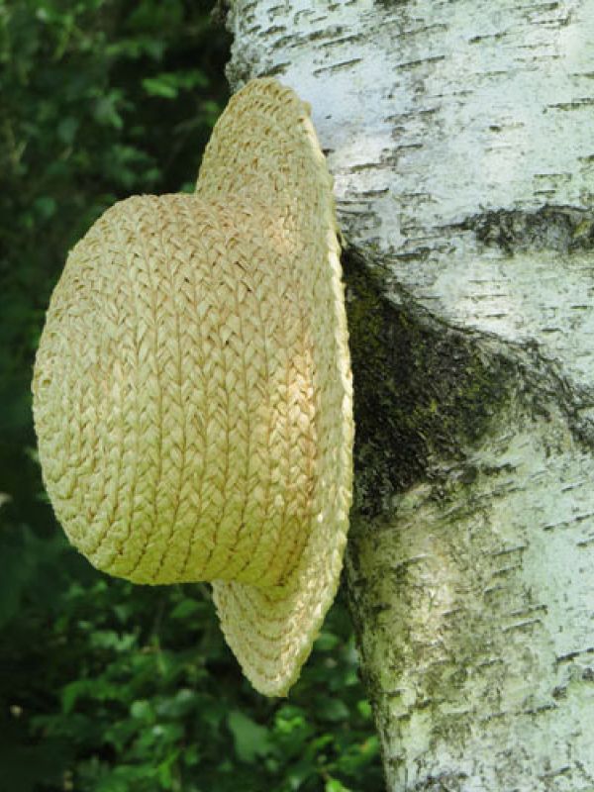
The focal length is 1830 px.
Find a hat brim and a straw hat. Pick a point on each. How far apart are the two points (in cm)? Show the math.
Hat brim: at (305, 213), depth ≈ 87.6 cm
Straw hat: at (211, 386), depth ≈ 87.3 cm
Offset in the image plane ≈ 9.4 cm
Depth offset = 87.6 - 87.3 = 0.3 cm
Total distance = √(offset in the image plane² + depth offset²) = √(9.4² + 0.3²) = 9.4 cm
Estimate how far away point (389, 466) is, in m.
0.855
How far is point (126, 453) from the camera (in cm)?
87.9
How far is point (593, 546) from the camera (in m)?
0.801
